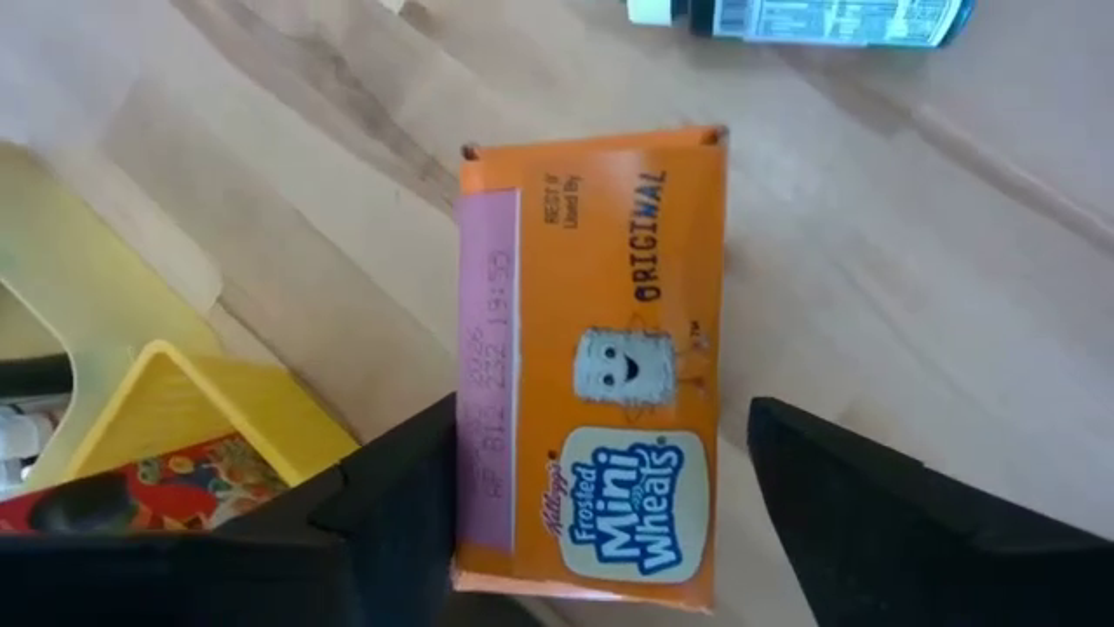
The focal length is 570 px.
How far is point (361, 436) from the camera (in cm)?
23.2
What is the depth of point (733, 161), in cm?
19.2
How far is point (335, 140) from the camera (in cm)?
22.9
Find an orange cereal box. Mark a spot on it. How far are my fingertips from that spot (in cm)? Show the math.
Where the fingertips would meet: at (614, 417), depth ~ 11.0 cm
Orange cereal box: at (589, 216), depth ~ 7.8 cm
Forward = object depth - fingertip depth = 7.8 - 11.0 = -3.2 cm
Right of the fingertips ~ -0.6 cm
Down from the fingertips ~ -3.3 cm
Total distance = sqrt(forward**2 + right**2 + down**2) = sqrt((-3.2)**2 + (-0.6)**2 + (-3.3)**2) = 4.6 cm
